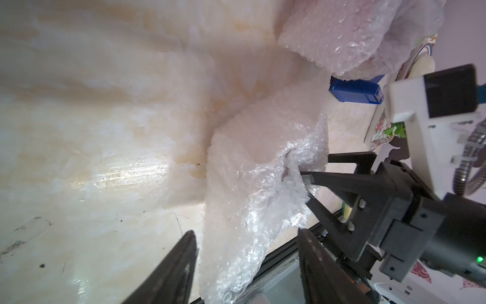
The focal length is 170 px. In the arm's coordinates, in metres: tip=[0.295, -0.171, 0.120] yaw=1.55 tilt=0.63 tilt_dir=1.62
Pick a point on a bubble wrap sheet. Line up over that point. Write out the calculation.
Bubble wrap sheet: at (358, 37)
Going straight down, the gripper lands at: (182, 164)
Error right in the picture ≈ 0.115 m
Error up in the picture ≈ 0.102 m
Picture right, in the arm's axes = (cos(yaw), sin(yaw)) = (cos(1.55), sin(1.55)) = (0.021, 1.000)
Picture up, in the arm's axes = (-sin(yaw), cos(yaw)) = (-1.000, 0.021)
Move = error right · picture right + error up · picture up = 0.115 · (0.021, 1.000) + 0.102 · (-1.000, 0.021) = (-0.100, 0.117) m
Goal = tip + move = (0.295, -0.171) + (-0.100, 0.117) = (0.195, -0.054) m
Length of the move = √((-0.100)² + 0.117²) = 0.154 m
Lined up before the move (within 0.02 m)? 0.154 ≥ 0.02, so no
